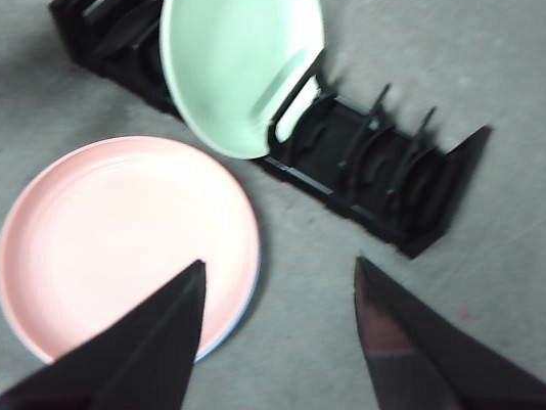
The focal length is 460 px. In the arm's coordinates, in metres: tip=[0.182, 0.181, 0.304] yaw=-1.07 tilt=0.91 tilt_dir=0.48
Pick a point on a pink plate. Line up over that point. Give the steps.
Pink plate: at (124, 211)
Spot straight below the gripper: (267, 384)
Offset right in the image ≈ -0.133 m
Offset up in the image ≈ 0.139 m
Image right, in the arm's axes = (cos(yaw), sin(yaw)) = (cos(-1.07), sin(-1.07)) = (0.480, -0.877)
Image up, in the arm's axes = (-sin(yaw), cos(yaw)) = (0.877, 0.480)
Move = offset right × image right + offset up × image up = -0.133 × (0.480, -0.877) + 0.139 × (0.877, 0.480) = (0.058, 0.183) m
Target = tip + move = (0.182, 0.181) + (0.058, 0.183) = (0.240, 0.364) m
Distance to move = √(0.058² + 0.183²) = 0.192 m
Lined up to begin with (within 0.02 m)? 0.192 ≥ 0.02, so no
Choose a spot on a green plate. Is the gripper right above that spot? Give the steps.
Green plate: at (242, 20)
Spot straight below the gripper: (267, 384)
Offset right in the image ≈ -0.030 m
Offset up in the image ≈ 0.289 m
Image right, in the arm's axes = (cos(yaw), sin(yaw)) = (cos(-1.07), sin(-1.07)) = (0.480, -0.877)
Image up, in the arm's axes = (-sin(yaw), cos(yaw)) = (0.877, 0.480)
Move = offset right × image right + offset up × image up = -0.030 × (0.480, -0.877) + 0.289 × (0.877, 0.480) = (0.239, 0.165) m
Target = tip + move = (0.182, 0.181) + (0.239, 0.165) = (0.421, 0.346) m
Distance to move = √(0.239² + 0.165²) = 0.290 m
Lined up (within 0.02 m)? 0.290 ≥ 0.02, so no
